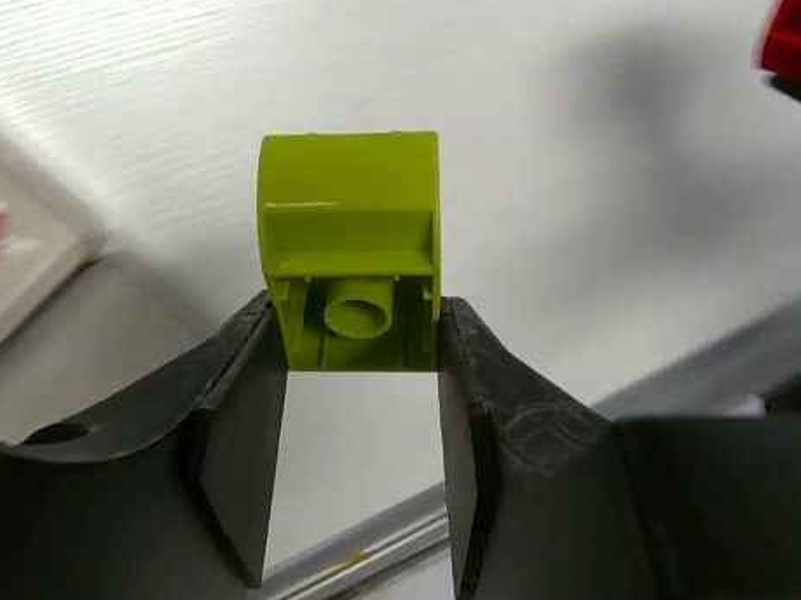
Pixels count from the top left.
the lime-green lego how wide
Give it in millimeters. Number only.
32
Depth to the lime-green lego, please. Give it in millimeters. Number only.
123
